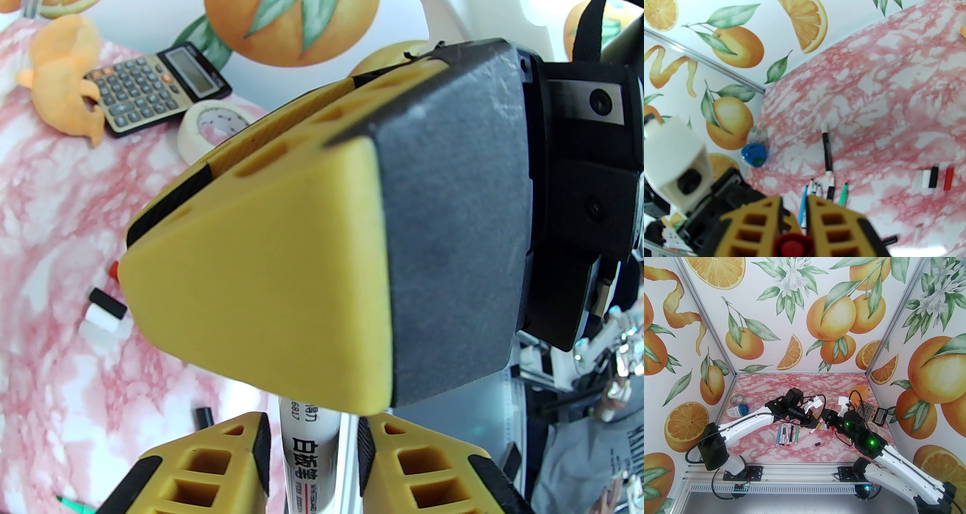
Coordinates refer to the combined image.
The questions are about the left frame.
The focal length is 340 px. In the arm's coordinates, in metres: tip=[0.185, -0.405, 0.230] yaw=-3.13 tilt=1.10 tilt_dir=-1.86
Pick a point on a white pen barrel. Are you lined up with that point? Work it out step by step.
White pen barrel: at (304, 452)
Going straight down, the gripper lands at: (295, 414)
Gap right in the picture: about 0.001 m
Gap up in the picture: about -0.012 m
Picture right, in the arm's axes = (cos(yaw), sin(yaw)) = (cos(-3.13), sin(-3.13)) = (-1.000, -0.012)
Picture up, in the arm's axes = (-sin(yaw), cos(yaw)) = (0.012, -1.000)
Move = gap right * picture right + gap up * picture up = 0.001 * (-1.000, -0.012) + (-0.012) * (0.012, -1.000) = (-0.001, 0.012) m
Goal = tip + move = (0.185, -0.405) + (-0.001, 0.012) = (0.184, -0.393) m
Length of the move = sqrt((-0.001)^2 + 0.012^2) = 0.012 m
Lined up (within 0.02 m)? 0.012 < 0.02, so yes
